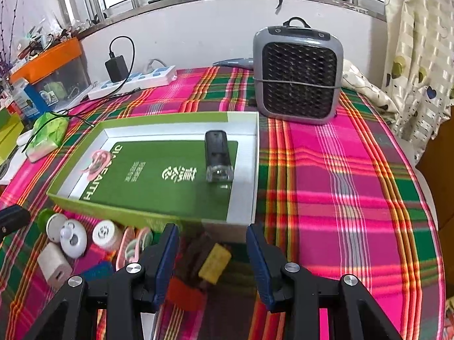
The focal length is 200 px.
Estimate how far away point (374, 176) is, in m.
0.180
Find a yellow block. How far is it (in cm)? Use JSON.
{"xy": [215, 260], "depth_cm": 12.8}
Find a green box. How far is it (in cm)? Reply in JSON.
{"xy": [238, 168], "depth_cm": 21.5}
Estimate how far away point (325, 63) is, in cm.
17.8
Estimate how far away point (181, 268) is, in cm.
12.4
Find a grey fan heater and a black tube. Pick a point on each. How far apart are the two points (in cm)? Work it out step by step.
Grey fan heater: at (298, 75), depth ≈ 20.3 cm
Black tube: at (217, 155), depth ≈ 20.2 cm
Gap across the image ≈ 14.0 cm
Depth gap = 20.3 − 20.2 = 0.1 cm
Total distance = √(gap across the image² + depth gap²) = √(14.0² + 0.1²) = 14.0 cm
